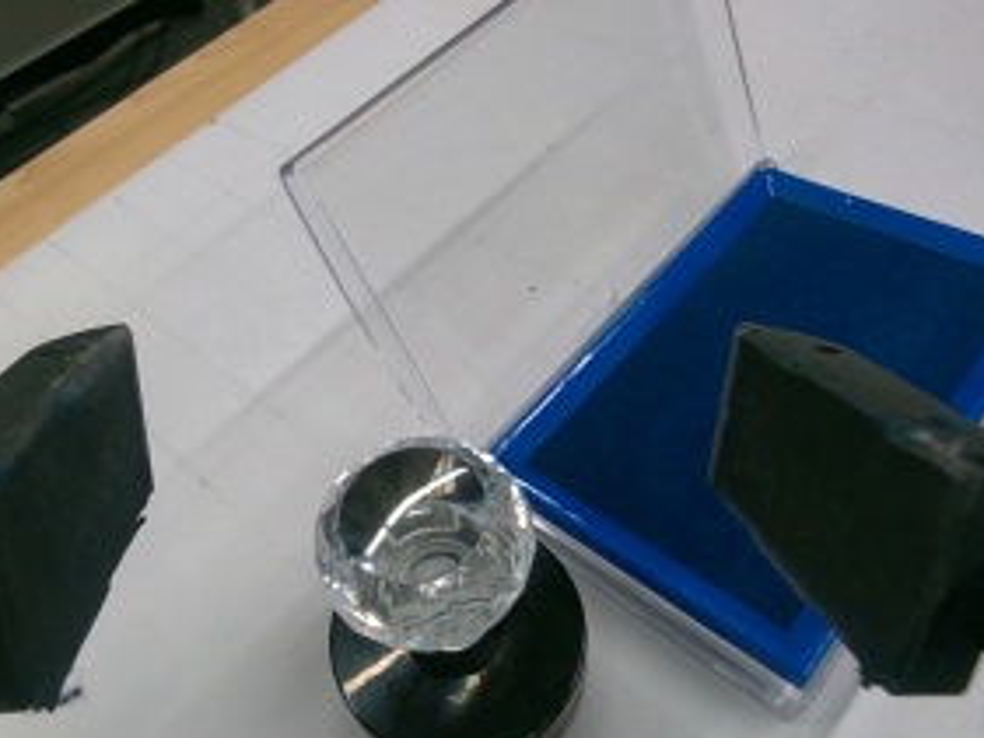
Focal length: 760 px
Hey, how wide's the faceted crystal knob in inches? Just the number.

1.3

